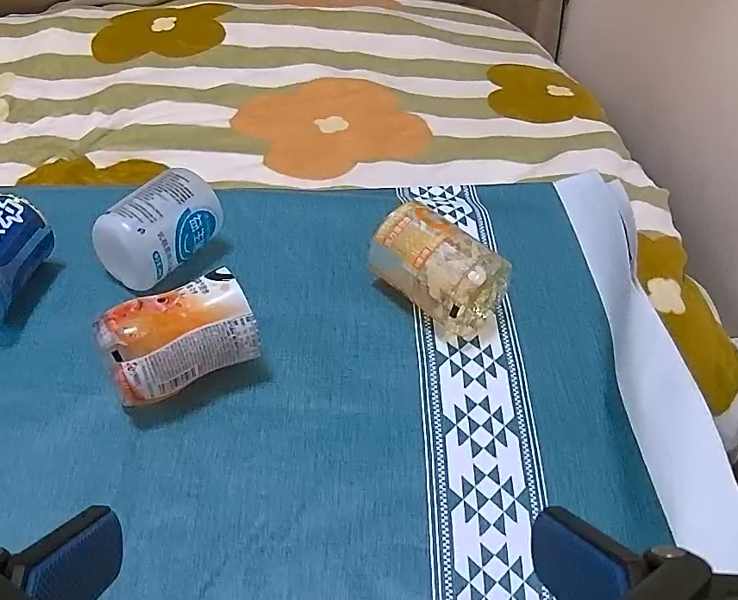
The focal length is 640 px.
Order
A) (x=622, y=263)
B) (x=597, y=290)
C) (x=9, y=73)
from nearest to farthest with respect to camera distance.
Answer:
(x=622, y=263)
(x=597, y=290)
(x=9, y=73)

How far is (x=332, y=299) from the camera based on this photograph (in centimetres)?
43.9

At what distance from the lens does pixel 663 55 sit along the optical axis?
103.4 cm

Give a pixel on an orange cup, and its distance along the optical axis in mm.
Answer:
[179,340], 337 mm

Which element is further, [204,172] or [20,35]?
[20,35]

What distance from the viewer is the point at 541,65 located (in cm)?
116.9

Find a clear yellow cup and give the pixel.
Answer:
(440, 266)

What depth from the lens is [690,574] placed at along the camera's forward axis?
0.258 feet

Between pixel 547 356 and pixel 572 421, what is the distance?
0.053 metres

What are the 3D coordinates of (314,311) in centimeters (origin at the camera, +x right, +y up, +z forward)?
(-3.7, -0.8, 43.1)

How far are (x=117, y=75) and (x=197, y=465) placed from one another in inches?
35.36

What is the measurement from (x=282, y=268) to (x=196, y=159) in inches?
18.63

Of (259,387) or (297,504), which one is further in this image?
(259,387)

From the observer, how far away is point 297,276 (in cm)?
45.2

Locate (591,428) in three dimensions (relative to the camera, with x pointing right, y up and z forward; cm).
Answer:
(14.1, -7.8, 38.3)

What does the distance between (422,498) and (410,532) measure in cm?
2.2

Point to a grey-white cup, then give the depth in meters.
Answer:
(158, 226), 0.399 meters

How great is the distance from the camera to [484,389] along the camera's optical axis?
399mm

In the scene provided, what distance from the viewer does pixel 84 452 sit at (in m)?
0.338

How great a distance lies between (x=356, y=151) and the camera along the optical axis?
898mm
